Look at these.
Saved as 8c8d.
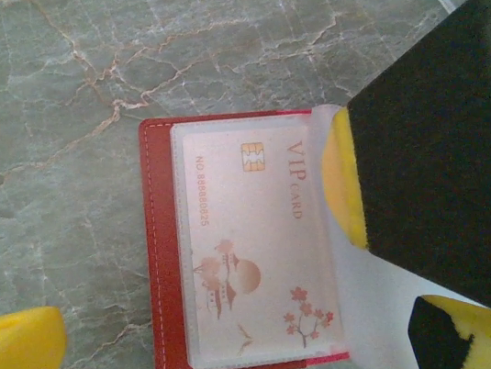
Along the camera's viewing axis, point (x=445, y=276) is 0.071 m out.
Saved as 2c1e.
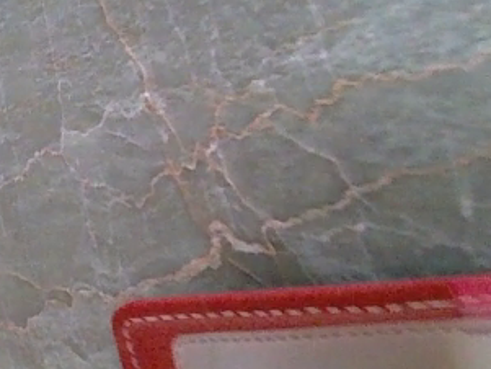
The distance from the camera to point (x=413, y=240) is 0.097 m.
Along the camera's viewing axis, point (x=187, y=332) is 0.107 m out.
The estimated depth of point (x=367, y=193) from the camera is 0.099 m.
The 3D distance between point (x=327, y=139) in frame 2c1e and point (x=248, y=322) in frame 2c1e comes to 0.031 m.
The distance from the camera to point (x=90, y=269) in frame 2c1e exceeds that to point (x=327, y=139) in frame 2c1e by 0.045 m.
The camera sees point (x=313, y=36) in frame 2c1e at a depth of 0.099 m.
